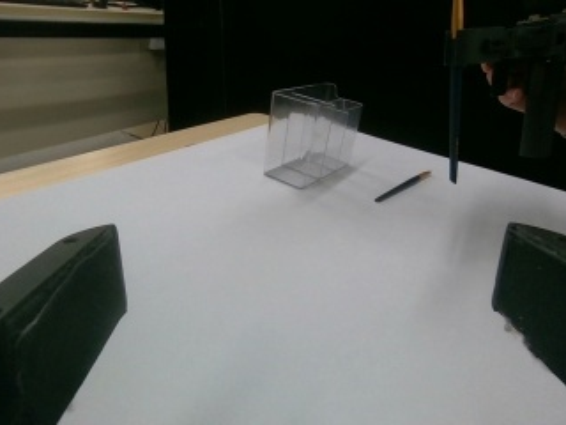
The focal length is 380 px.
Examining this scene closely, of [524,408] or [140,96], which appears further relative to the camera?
[140,96]

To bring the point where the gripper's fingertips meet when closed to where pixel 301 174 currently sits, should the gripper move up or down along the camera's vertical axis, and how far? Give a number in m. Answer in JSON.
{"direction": "up", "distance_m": 0.050}

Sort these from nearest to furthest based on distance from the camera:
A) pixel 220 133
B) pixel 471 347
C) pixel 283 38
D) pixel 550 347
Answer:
pixel 550 347, pixel 471 347, pixel 220 133, pixel 283 38

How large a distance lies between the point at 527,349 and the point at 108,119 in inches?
70.63

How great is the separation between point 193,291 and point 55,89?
1515mm

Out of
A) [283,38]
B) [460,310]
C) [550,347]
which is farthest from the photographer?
[283,38]

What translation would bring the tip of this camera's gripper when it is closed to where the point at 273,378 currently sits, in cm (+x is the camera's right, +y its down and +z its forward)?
(-1.2, 9.0, 10.9)

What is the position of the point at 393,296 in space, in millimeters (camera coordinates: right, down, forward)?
(87, 66, 304)

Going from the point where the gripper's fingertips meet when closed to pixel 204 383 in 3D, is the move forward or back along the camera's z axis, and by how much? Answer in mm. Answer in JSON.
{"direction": "forward", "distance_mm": 99}

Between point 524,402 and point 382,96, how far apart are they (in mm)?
945

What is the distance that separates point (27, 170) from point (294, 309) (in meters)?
0.371

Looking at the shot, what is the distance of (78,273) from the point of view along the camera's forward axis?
0.222 feet

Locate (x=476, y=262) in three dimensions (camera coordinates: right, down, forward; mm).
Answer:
(181, 47, 364)

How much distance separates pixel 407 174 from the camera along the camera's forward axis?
21.13 inches

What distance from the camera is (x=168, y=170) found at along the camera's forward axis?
44.3cm

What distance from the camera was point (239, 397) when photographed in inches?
8.20

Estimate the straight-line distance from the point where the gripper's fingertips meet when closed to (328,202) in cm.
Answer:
32.0

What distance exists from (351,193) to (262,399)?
0.294m

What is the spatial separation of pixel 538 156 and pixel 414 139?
2.357 feet

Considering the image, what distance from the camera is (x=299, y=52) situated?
47.67 inches

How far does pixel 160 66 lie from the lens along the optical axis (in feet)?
6.015

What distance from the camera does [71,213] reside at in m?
0.337

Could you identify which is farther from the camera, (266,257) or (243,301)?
(266,257)

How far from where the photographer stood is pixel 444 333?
0.902 ft

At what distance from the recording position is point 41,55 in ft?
4.420

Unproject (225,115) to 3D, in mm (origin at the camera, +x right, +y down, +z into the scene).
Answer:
(-236, -394, 1559)
